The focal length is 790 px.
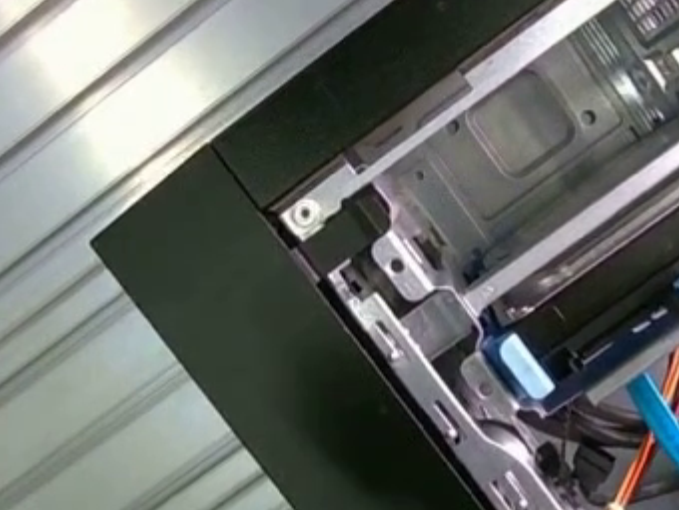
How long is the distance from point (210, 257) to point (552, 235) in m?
0.08

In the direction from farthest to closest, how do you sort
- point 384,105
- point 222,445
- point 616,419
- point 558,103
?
1. point 222,445
2. point 558,103
3. point 616,419
4. point 384,105

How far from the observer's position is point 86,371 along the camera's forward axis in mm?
369

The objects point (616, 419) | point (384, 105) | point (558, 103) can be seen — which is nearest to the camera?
point (384, 105)

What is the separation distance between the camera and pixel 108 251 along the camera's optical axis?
0.18 metres

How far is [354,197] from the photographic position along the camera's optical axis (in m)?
0.18

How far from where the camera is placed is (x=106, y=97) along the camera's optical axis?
35.7 cm

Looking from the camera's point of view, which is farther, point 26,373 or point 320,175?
point 26,373

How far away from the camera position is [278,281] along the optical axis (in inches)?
6.90

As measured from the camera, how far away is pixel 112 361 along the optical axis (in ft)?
1.21

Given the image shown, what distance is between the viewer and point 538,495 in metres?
0.18

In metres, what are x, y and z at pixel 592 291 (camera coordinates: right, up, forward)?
(0.061, -0.009, 0.187)

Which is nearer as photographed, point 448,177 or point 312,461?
point 312,461

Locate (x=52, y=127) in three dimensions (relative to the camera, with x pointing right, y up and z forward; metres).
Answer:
(-0.124, 0.056, 0.361)

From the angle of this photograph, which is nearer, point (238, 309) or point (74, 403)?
point (238, 309)

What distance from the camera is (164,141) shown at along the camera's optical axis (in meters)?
0.35

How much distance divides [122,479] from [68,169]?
5.60 inches

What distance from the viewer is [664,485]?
33.1 centimetres

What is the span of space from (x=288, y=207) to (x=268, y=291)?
0.02m

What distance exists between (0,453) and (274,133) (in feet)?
0.91

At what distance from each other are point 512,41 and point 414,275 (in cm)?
5.7

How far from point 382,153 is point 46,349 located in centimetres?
24.9

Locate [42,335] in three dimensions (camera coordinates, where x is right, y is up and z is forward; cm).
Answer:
(-13.3, -3.6, 37.0)
